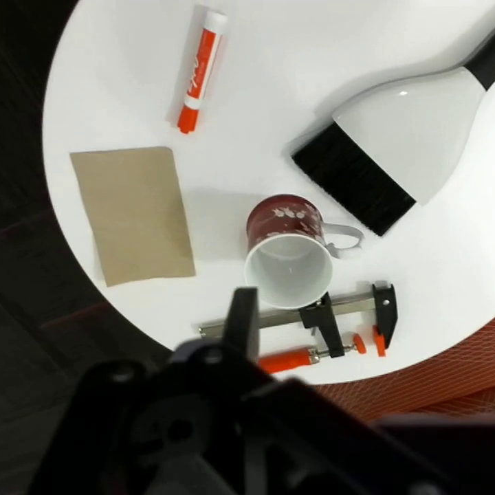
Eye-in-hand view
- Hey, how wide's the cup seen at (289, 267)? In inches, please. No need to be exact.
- 4 inches, roughly.
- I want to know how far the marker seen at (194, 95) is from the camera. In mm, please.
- 496 millimeters.
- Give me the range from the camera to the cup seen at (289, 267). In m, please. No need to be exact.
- Somewhere near 0.57 meters.
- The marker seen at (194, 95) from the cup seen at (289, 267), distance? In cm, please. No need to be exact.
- They're about 21 centimeters apart.
